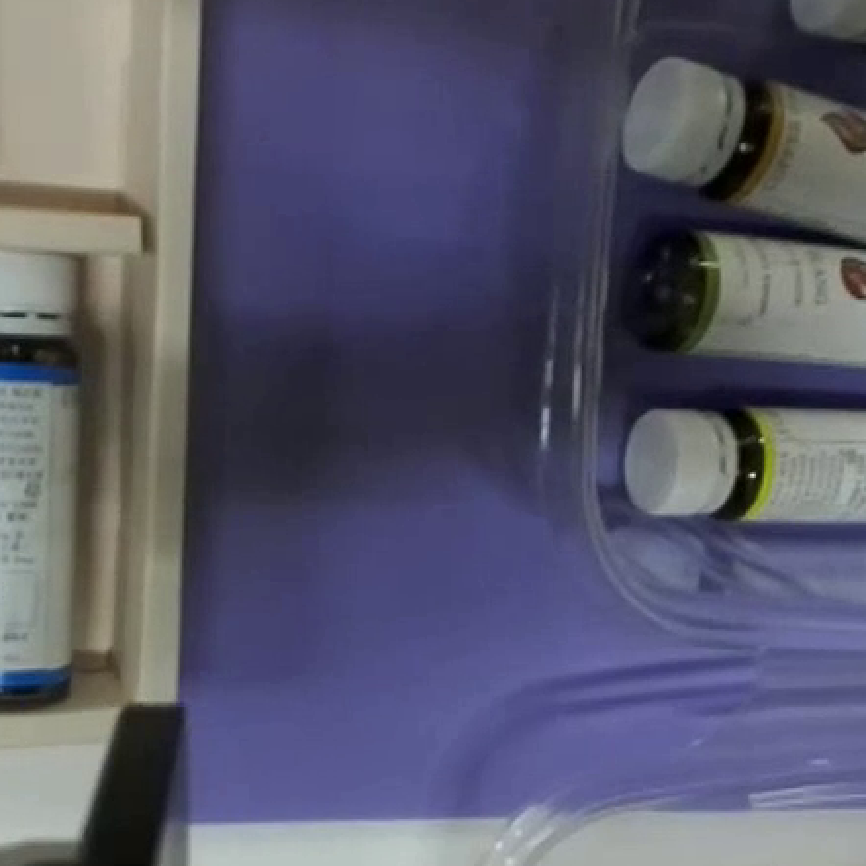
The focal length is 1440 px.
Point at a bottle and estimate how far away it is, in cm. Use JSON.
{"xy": [784, 153], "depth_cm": 27.5}
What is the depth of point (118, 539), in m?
0.266
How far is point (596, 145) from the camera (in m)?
0.288
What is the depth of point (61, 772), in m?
0.284
